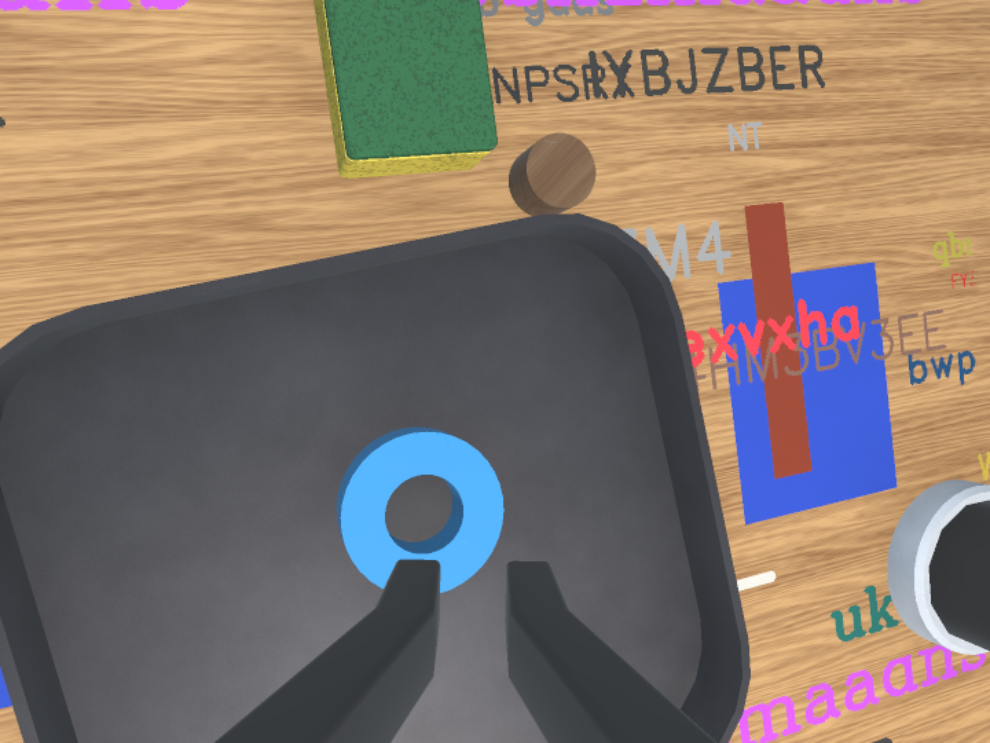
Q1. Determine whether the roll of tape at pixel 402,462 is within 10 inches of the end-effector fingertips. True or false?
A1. true

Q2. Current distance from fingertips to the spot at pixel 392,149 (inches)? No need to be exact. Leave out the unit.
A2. 7

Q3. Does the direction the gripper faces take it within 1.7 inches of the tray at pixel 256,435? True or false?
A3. false

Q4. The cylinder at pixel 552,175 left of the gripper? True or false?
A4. false

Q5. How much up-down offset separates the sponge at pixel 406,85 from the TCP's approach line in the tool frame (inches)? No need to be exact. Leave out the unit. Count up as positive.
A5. +5

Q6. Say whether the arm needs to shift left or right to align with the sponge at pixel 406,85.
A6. left

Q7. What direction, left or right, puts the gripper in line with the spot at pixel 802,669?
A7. right

